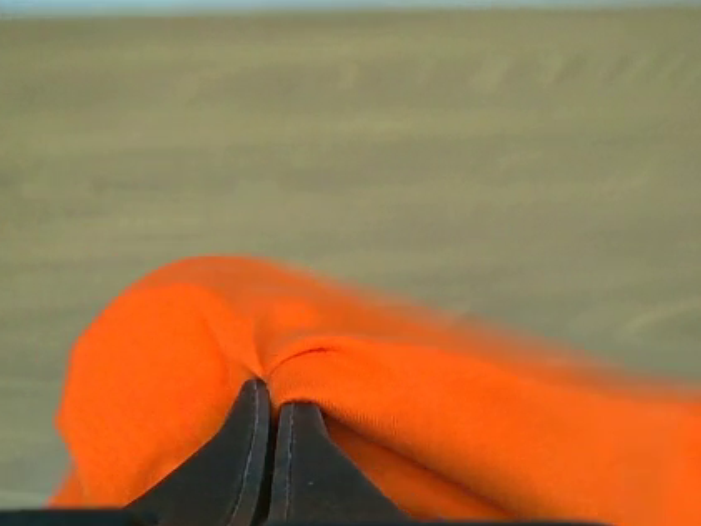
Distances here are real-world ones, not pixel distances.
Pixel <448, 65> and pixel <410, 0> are 60 millimeters apart.
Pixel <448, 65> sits 423 millimeters from the camera.
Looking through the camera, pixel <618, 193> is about 383 millimeters away.
